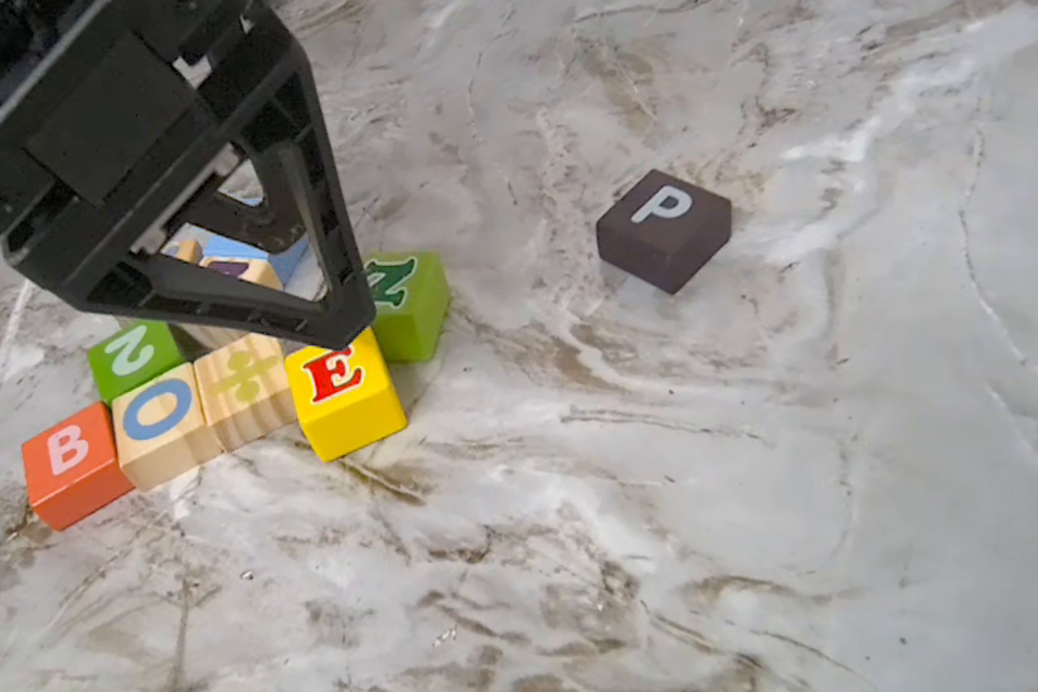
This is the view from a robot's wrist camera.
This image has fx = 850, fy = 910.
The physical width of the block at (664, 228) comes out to 34 millimeters.
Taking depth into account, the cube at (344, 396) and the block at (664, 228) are 108 millimeters apart.
